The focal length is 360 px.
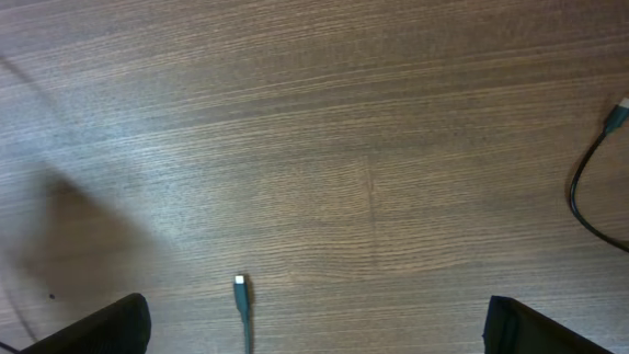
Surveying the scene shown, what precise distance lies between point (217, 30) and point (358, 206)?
194 millimetres

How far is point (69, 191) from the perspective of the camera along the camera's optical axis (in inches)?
12.94

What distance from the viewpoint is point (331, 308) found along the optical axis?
301mm

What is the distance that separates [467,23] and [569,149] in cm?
13.0

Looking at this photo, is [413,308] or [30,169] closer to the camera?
[413,308]

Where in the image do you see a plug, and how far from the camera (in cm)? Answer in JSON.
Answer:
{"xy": [241, 283], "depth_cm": 30.8}

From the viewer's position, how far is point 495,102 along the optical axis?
0.931ft

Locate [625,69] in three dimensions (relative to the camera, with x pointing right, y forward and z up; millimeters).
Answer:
(244, 272, 84)

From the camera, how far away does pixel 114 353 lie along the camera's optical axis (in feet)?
0.261

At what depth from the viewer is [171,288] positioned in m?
0.318

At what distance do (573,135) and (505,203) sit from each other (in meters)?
0.075

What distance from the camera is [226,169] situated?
311 mm

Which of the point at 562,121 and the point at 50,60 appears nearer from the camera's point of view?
the point at 562,121

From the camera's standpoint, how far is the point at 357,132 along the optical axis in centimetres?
29.7

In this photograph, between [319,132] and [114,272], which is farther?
[114,272]

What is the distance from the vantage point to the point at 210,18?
311 millimetres

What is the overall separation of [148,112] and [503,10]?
31.1 cm

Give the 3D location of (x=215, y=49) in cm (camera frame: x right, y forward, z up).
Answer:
(-8.5, 31.1, 11.0)
